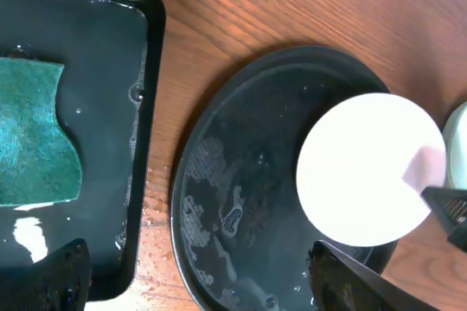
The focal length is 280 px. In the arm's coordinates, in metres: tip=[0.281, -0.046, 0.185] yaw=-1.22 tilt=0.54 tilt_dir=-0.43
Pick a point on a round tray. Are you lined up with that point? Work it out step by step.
Round tray: pixel (249, 215)
Where the gripper would land: (120, 174)
Error right in the picture ≈ 0.145 m
Error up in the picture ≈ -0.055 m
Picture right, in the arm's axes = (cos(yaw), sin(yaw)) = (cos(-1.22), sin(-1.22)) = (0.344, -0.939)
Picture up, in the arm's axes = (-sin(yaw), cos(yaw)) = (0.939, 0.344)
Move = error right × picture right + error up × picture up = 0.145 × (0.344, -0.939) + (-0.055) × (0.939, 0.344) = (-0.002, -0.155) m
Goal = tip + move = (0.281, -0.046) + (-0.002, -0.155) = (0.279, -0.201) m
Length of the move = √((-0.002)² + (-0.155)²) = 0.155 m
Lined up (within 0.02 m)? 0.155 ≥ 0.02, so no
